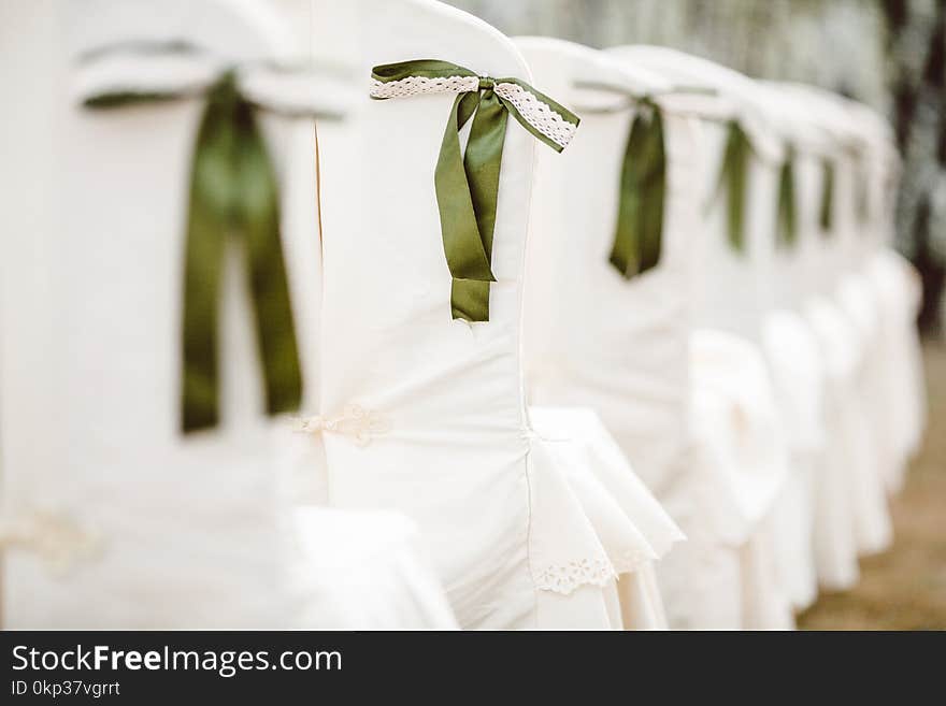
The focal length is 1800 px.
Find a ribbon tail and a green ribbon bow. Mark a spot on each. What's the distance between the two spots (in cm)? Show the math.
Ribbon tail: at (203, 269), depth: about 154.0 cm
Green ribbon bow: at (217, 218), depth: about 154.1 cm
Difference in the image plane: about 4.5 cm
Depth difference = 154.1 - 154.0 = 0.1 cm
Total distance = sqrt(difference in the image plane^2 + depth difference^2) = sqrt(4.5^2 + 0.1^2) = 4.5 cm
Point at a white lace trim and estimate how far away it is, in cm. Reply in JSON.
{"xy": [501, 89], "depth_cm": 205.2}
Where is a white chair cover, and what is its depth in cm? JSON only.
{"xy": [617, 313], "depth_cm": 263.5}
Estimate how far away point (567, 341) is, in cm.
261.7
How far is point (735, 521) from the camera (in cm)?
273.4
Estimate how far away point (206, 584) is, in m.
1.611
